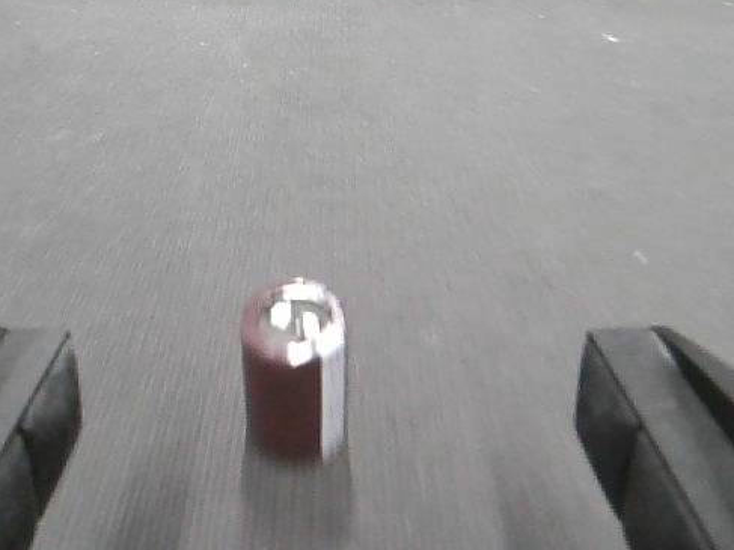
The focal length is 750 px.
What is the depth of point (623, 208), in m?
0.347
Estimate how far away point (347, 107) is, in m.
0.429
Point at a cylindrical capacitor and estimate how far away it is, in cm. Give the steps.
Position in the image: (291, 324)
Edges: (244, 371), (345, 368)
Span in the image = √((345 - 244)² + (371 - 368)²) = 101 px
True span ≈ 2.9 cm
Distance from the camera = focal length · true span / span in the image = 750 · 2.9 / 101 = 21.5 cm
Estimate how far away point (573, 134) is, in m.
0.409
